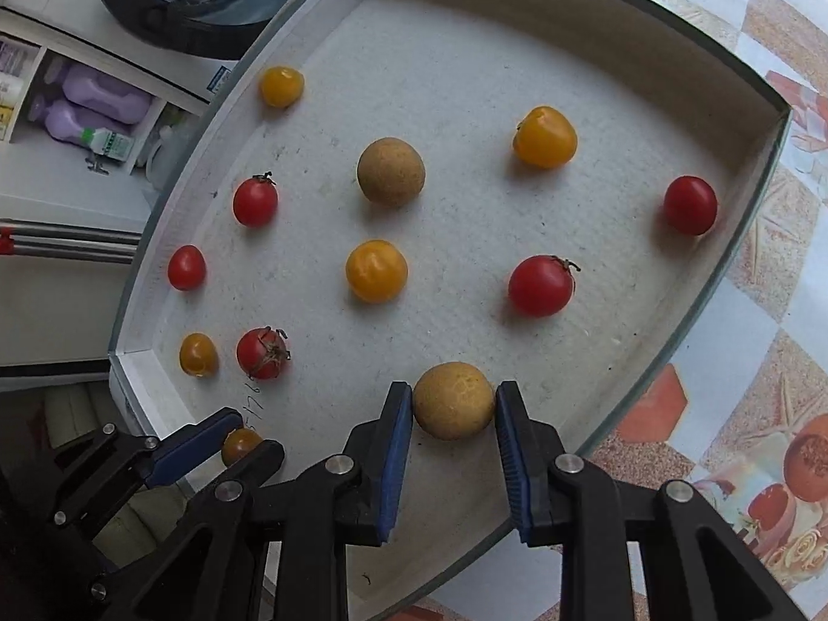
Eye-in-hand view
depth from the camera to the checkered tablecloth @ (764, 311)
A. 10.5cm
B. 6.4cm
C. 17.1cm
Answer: A
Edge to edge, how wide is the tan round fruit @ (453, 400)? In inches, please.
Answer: 1.0in
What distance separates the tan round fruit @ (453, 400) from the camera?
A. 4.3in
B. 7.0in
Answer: A
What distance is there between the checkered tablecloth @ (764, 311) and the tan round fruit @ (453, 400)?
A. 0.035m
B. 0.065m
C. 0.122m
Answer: C
